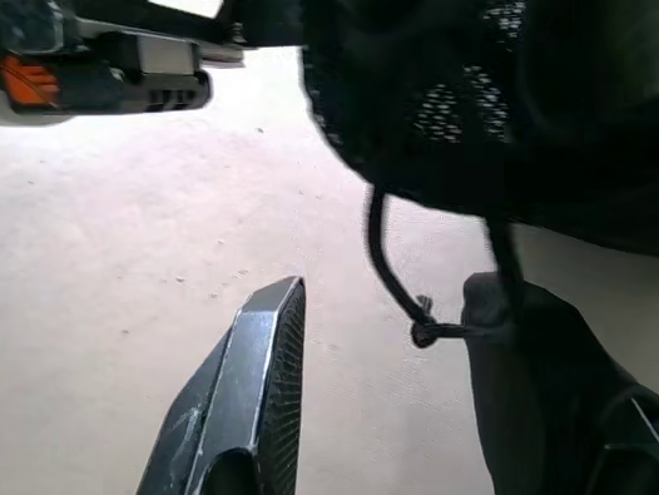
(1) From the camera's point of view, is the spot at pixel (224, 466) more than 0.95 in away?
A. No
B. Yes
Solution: B
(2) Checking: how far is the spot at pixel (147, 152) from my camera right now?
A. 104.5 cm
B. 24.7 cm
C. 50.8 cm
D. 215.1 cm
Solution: B
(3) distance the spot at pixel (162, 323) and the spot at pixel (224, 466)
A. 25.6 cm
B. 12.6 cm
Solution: B
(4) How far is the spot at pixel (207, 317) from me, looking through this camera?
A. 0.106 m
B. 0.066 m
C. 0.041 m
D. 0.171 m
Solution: D
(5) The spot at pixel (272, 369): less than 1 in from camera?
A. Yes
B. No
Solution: B
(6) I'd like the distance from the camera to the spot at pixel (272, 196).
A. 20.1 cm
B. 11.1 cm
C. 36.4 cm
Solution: A
